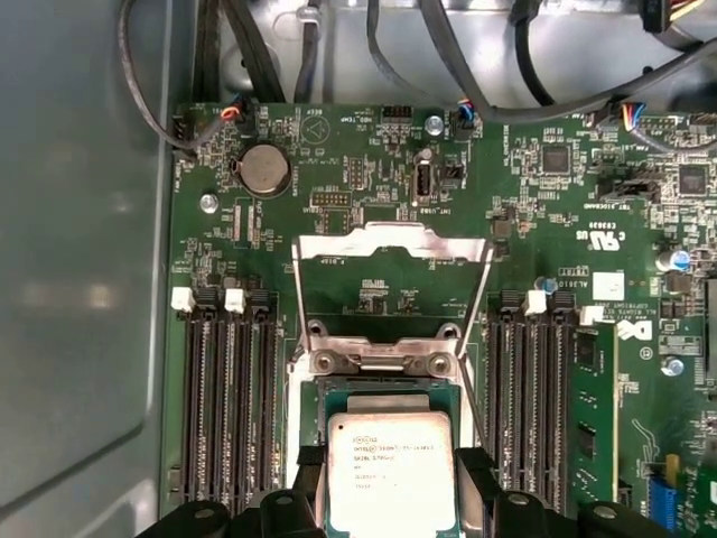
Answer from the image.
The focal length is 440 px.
true distance the cpu cover near (392, 241) to the point at (332, 20) = 11cm
nearer of the point at (54, 302) and the cpu cover near (392, 241) = The point at (54, 302)
camera range to the point at (584, 244) = 19cm
the point at (332, 20) depth from viewpoint = 21cm
distance the point at (436, 211) to the point at (518, 511) = 12cm
the point at (410, 93) camera depth = 20cm
